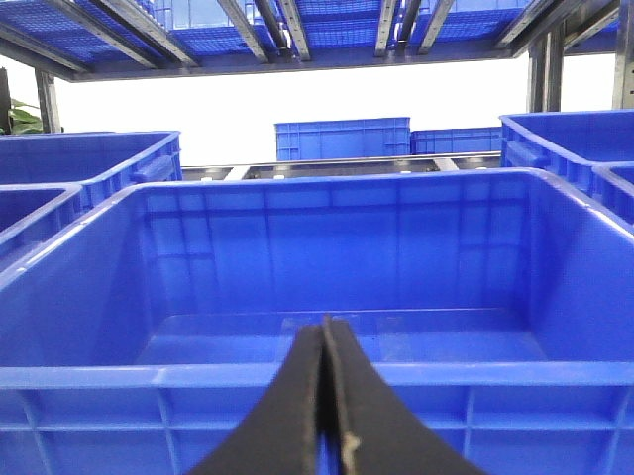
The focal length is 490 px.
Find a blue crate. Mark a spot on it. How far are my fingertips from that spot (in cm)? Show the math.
Where the fingertips would meet: at (326, 360), depth ≈ 11.7 cm
Blue crate: at (364, 138), depth ≈ 153.6 cm
Ahead = object depth - fingertip depth = 153.6 - 11.7 = 141.9 cm
Right of the fingertips ≈ 15.5 cm
Down from the fingertips ≈ -31.0 cm
Distance = sqrt(ahead^2 + right^2 + down^2) = sqrt(141.9^2 + 15.5^2 + (-31.0)^2) = 146.1 cm
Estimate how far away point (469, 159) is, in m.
1.162
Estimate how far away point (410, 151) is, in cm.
162.5
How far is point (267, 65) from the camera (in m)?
2.108
